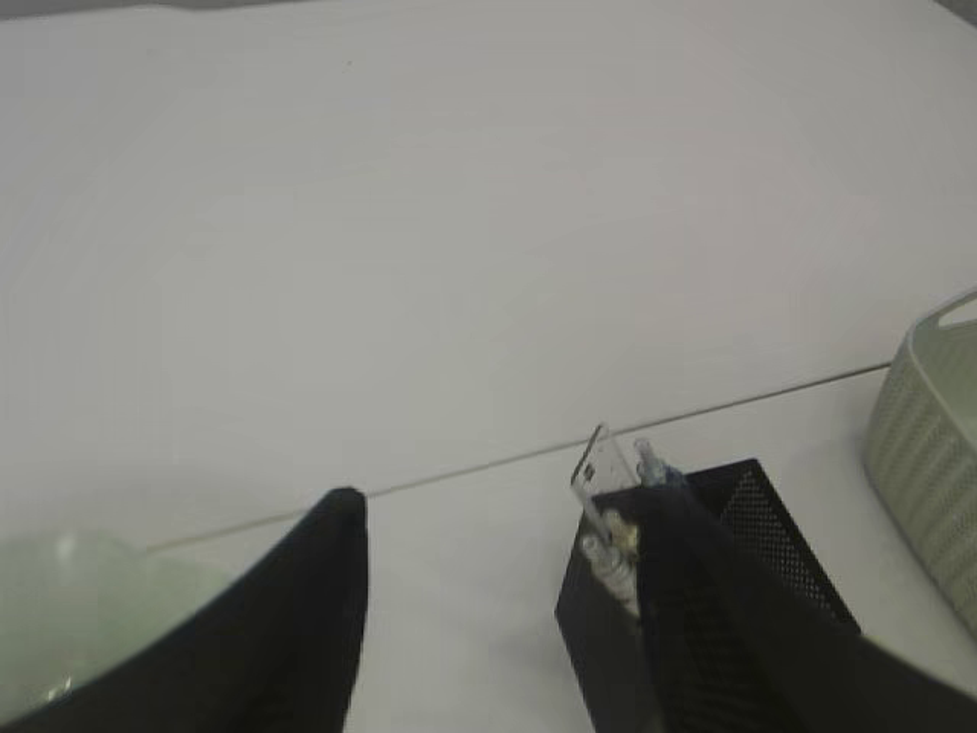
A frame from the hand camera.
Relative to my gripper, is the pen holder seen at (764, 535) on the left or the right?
Right
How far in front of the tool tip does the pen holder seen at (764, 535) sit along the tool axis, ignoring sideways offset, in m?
0.146 metres
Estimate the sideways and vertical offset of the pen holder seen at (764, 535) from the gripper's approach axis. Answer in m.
Right: 0.103 metres / down: 0.102 metres
